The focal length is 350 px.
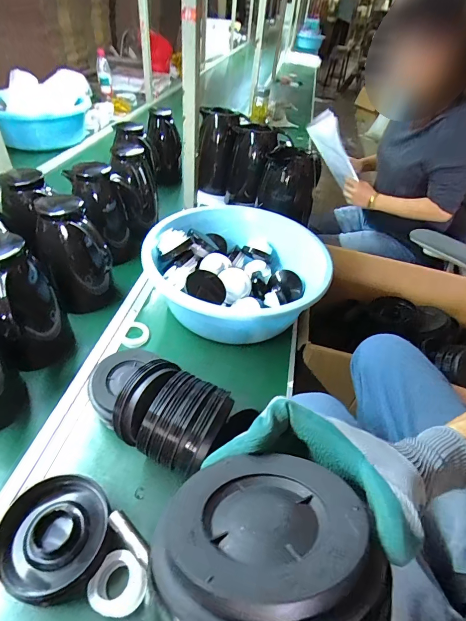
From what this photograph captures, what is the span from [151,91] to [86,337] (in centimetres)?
196.2

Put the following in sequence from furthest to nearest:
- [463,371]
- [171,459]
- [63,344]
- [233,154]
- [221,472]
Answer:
[233,154], [463,371], [63,344], [171,459], [221,472]

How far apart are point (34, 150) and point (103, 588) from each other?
1.51m

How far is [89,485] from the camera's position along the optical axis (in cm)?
44.7

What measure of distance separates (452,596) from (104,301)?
0.74m

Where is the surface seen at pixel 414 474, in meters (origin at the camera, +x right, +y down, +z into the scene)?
(0.126, 0.114, 0.240)

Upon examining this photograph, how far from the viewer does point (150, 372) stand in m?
0.48

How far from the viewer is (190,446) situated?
17.46 inches

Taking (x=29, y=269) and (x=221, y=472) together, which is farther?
(x=29, y=269)

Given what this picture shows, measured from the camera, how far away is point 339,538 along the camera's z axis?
174 millimetres

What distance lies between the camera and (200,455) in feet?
1.44

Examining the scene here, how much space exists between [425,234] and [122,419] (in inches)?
43.27

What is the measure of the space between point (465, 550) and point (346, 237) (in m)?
1.12

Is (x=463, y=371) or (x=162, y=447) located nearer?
(x=162, y=447)

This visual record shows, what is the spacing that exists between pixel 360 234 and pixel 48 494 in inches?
51.52

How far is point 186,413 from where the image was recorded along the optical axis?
464 millimetres

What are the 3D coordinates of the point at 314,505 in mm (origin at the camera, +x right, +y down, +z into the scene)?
(48, 114, 202)

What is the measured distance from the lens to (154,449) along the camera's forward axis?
455 millimetres

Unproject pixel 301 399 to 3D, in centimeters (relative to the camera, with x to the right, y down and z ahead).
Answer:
(10.1, 13.1, 50.8)

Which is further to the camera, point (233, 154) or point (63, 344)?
point (233, 154)

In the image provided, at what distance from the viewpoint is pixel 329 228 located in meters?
1.47

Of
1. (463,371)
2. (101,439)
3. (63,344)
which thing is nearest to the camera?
(101,439)

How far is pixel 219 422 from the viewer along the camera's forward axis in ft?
1.52
